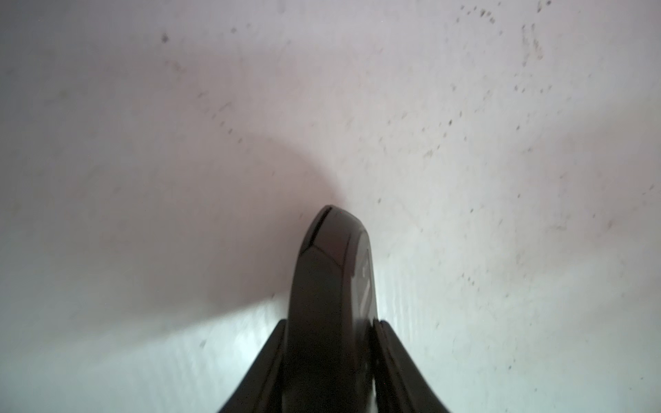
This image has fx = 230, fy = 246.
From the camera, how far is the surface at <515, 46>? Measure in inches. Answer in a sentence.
The surface at <515, 46> appears at a camera distance of 5.5 inches.
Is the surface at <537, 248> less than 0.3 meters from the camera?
Yes.
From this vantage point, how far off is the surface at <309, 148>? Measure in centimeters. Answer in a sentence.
The depth of the surface at <309, 148> is 10.8 centimeters.
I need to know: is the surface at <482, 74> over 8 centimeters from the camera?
Yes.
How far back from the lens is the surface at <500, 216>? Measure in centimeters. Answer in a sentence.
The surface at <500, 216> has a depth from the camera of 15.2 centimeters.
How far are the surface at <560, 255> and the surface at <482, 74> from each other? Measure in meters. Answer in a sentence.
A straight line from the surface at <560, 255> to the surface at <482, 74> would be 0.146 meters long.
